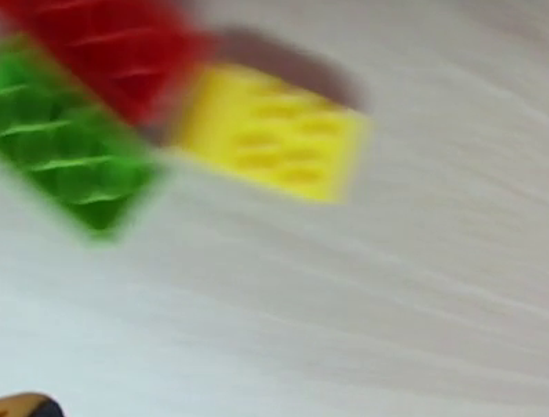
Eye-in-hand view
Give me the depth of the red brick @ column 97, row 17.
Answer: About 15.3 centimeters.
Give me the depth of the spot at pixel column 443, row 305.
Answer: About 25.0 centimeters.
Give me the depth of the spot at pixel column 373, row 318.
Answer: About 23.8 centimeters.
Give me the depth of the spot at pixel column 513, row 210.
Answer: About 24.9 centimeters.
Give me the depth of the spot at pixel column 377, row 211.
Answer: About 22.4 centimeters.
Give me the depth of the spot at pixel column 542, row 25.
Answer: About 22.9 centimeters.
What depth would a depth sensor at the camera report for the spot at pixel column 48, row 361?
Answer: About 19.7 centimeters.
What's the range from the camera to the spot at pixel column 368, row 124?
Answer: About 21.3 centimeters.
